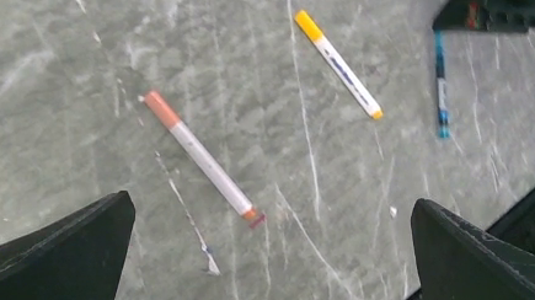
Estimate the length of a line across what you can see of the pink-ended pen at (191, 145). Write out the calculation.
True span ≈ 13.2 cm
Opposite edges: (147, 93), (258, 223)
Apparent span = √((258 − 147)² + (223 − 93)²) = 171 px
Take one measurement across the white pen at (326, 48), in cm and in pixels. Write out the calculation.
True span ≈ 12.3 cm
Opposite edges: (298, 12), (379, 117)
Apparent span = √((379 − 298)² + (117 − 12)²) = 133 px
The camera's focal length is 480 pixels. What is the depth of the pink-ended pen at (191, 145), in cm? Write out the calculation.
Distance from the camera = focal length × true span ÷ apparent span = 480 × 13.2 ÷ 171 = 37.1 cm
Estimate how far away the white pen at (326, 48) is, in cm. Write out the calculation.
Distance from the camera = focal length × true span ÷ apparent span = 480 × 12.3 ÷ 133 = 44.4 cm
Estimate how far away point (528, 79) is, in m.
0.589
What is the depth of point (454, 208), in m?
0.485
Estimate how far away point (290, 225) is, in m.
0.397
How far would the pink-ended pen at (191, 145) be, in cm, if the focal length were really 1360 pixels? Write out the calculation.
Distance from the camera = focal length × true span ÷ apparent span = 1360 × 13.2 ÷ 171 = 105.0 cm
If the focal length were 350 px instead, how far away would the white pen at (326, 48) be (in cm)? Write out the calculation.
Distance from the camera = focal length × true span ÷ apparent span = 350 × 12.3 ÷ 133 = 32.4 cm
